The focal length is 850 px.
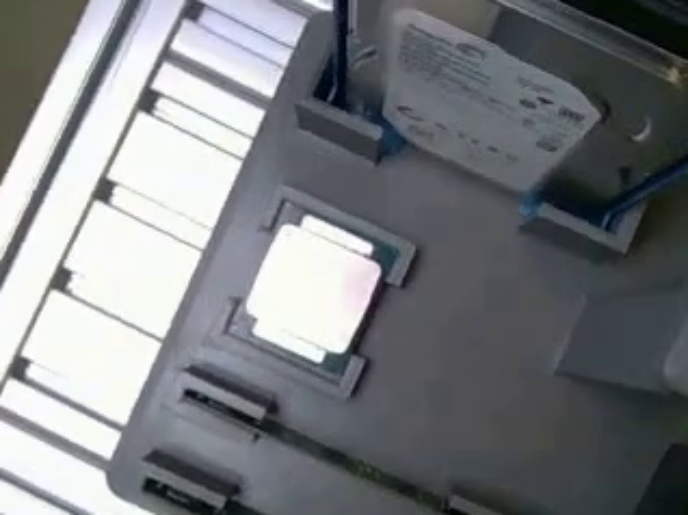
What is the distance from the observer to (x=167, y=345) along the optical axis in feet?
1.090

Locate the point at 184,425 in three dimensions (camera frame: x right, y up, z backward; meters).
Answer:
(-0.062, -0.066, -0.328)

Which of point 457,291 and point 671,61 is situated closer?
point 671,61

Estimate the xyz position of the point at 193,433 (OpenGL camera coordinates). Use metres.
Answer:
(-0.059, -0.069, -0.328)

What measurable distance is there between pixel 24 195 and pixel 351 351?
145mm

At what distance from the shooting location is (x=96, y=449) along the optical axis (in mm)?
335

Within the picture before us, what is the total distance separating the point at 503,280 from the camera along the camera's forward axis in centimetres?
33.2

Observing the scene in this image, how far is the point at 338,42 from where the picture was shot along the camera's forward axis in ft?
0.873

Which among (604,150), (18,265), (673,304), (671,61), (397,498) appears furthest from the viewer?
(18,265)

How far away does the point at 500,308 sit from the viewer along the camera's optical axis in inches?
13.01

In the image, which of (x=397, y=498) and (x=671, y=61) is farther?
(x=397, y=498)

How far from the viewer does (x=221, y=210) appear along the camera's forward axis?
33.8cm

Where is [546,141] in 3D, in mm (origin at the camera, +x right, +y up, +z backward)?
(61, 34, -261)

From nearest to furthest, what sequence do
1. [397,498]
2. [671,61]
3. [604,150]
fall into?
[671,61] → [604,150] → [397,498]

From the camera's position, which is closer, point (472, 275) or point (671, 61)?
point (671, 61)

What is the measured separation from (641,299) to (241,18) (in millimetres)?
193

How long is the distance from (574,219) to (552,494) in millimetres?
108

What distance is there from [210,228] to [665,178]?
17.4cm

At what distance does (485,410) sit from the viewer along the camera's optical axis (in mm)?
327

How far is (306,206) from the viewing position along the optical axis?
0.324m

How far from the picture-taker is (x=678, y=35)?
188 mm

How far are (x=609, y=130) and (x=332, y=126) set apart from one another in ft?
0.359
